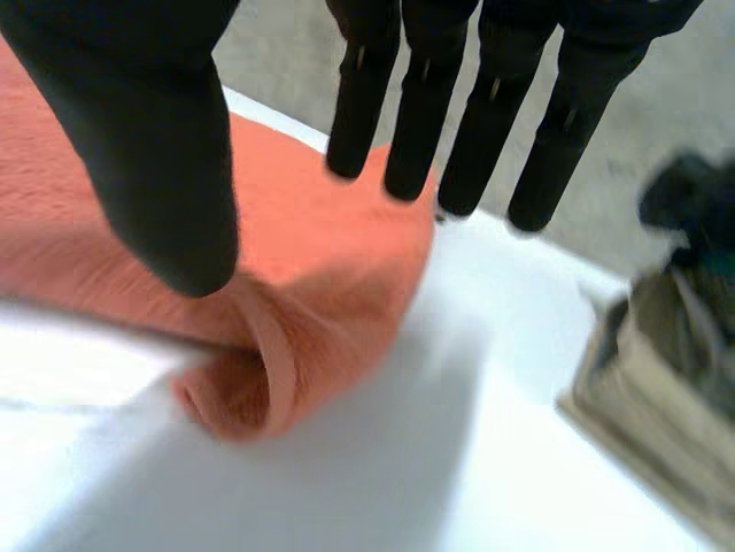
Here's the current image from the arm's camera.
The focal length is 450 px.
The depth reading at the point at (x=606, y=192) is 51.2 cm.
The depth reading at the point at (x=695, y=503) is 16.8 cm.
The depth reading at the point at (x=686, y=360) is 19.6 cm.
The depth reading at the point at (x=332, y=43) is 56.3 cm.
